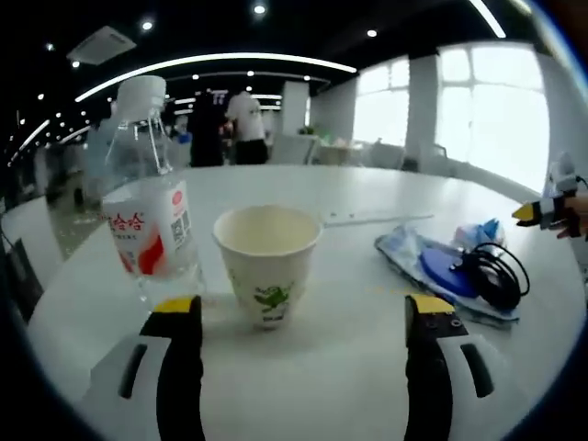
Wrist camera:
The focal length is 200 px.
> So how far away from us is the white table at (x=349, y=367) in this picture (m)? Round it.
approx. 0.10 metres
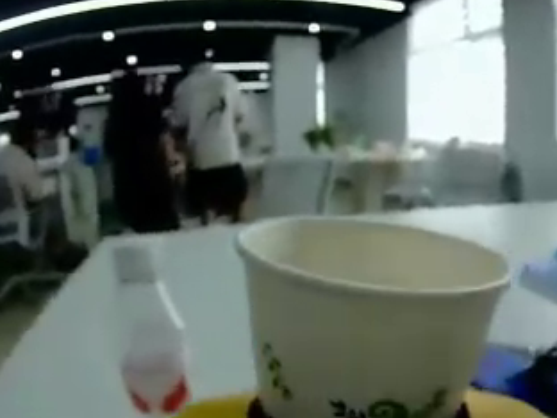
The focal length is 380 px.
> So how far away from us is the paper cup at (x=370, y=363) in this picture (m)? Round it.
approx. 0.07 metres
